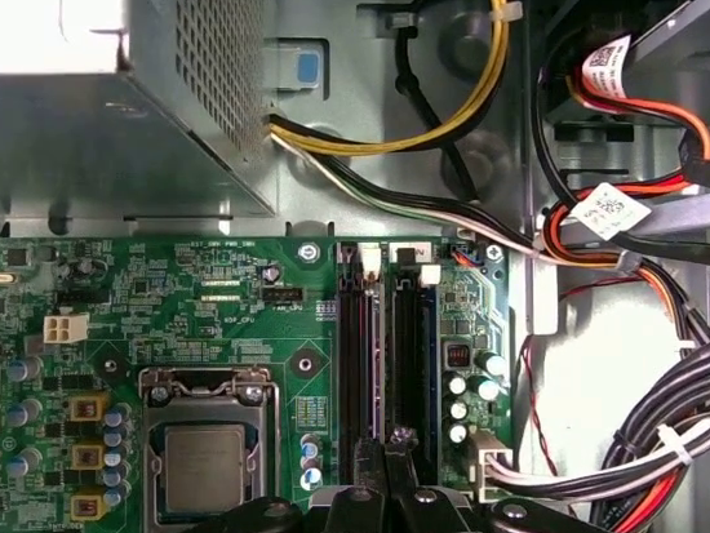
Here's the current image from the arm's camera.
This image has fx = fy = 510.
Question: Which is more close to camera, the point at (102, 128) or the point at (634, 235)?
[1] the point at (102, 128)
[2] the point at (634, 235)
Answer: 1

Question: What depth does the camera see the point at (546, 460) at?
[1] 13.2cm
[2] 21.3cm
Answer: 2

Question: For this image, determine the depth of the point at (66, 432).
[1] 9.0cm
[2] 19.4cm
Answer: 2

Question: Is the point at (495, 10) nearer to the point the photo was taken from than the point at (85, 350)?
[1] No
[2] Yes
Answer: 2

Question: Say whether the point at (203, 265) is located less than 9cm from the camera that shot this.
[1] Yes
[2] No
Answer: 2

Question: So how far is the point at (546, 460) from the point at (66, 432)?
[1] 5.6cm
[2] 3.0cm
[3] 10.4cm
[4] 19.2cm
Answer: 4

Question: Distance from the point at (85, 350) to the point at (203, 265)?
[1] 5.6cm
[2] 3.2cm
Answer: 1

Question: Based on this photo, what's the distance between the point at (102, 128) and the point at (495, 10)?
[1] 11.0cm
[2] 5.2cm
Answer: 1

